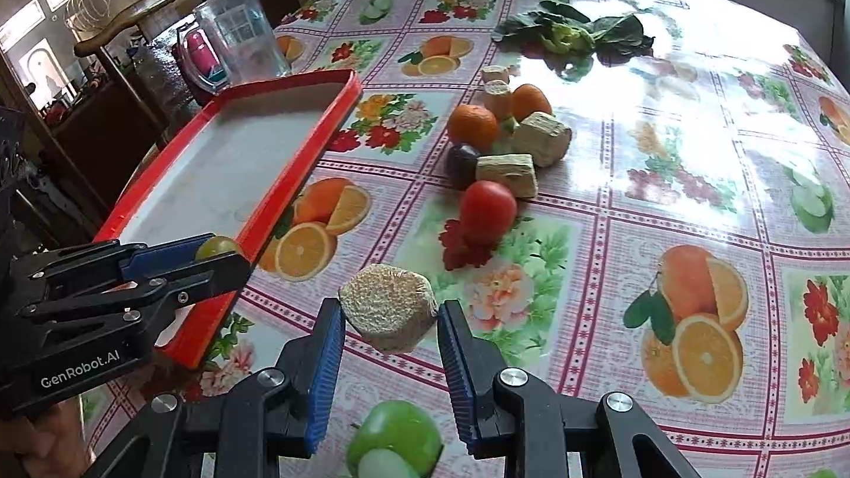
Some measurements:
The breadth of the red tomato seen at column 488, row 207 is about 31 mm.
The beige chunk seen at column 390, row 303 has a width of 29 mm.
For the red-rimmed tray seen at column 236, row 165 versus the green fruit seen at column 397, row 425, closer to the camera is the green fruit.
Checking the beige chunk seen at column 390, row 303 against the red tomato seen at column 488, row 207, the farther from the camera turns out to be the red tomato.
